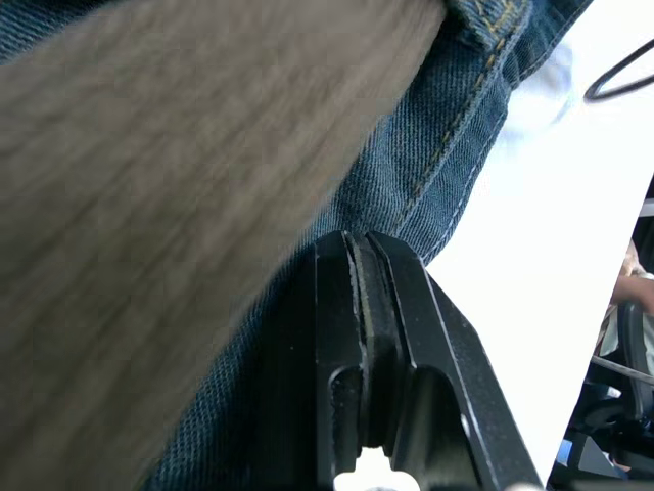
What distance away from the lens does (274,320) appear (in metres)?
0.065

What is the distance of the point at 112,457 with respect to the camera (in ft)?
0.195

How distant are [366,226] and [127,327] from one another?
0.056m

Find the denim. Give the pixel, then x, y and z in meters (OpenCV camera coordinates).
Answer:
(450,153), at (0.033, -0.024, 0.109)

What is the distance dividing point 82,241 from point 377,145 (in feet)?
0.213

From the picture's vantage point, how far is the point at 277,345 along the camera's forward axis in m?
0.061

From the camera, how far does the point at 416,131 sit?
4.09 inches

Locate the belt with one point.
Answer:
(185, 205)

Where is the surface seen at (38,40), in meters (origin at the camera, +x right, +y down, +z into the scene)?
(-0.048, -0.034, 0.066)

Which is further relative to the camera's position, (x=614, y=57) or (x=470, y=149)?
(x=614, y=57)

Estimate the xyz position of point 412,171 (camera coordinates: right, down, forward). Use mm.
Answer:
(22, -19, 103)

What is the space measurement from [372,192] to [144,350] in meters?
0.059

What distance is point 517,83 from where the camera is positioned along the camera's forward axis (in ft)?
0.474

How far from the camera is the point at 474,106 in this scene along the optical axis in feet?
0.359

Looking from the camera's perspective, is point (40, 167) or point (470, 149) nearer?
point (40, 167)

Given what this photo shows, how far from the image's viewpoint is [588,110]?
218 mm

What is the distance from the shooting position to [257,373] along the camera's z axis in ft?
0.206

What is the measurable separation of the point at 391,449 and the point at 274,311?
0.096ft

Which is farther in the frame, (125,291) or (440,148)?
(440,148)
